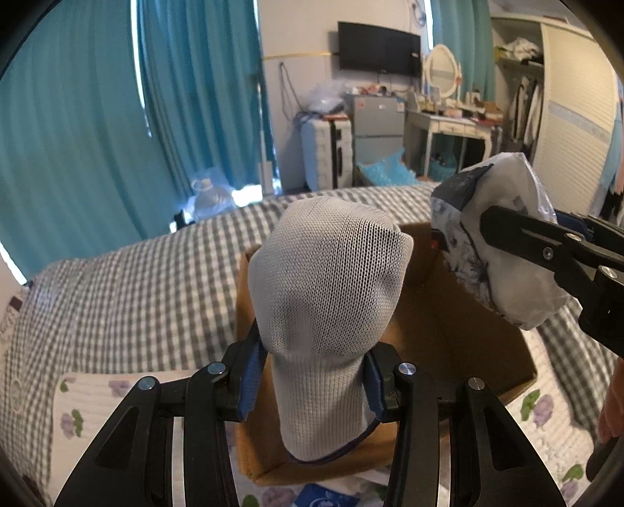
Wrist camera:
* **the spot at pixel column 350, row 326 distance to camera:** 81 mm
* **the spot at pixel column 371, row 284 distance to camera:** 79 mm
* **the spot at pixel column 112, row 204 distance to camera:** 933 mm
* **the spot at pixel column 127, row 379 distance to camera:** 219 mm
* **the spot at pixel column 309, row 116 distance to camera:** 1436 mm
* **the spot at pixel column 405, row 206 distance to camera:** 434 mm
* **the spot at pixel column 381, row 114 camera depth:** 1347 mm
* **the spot at pixel column 381, row 114 / the spot at pixel column 405, row 206 distance:** 1305 mm
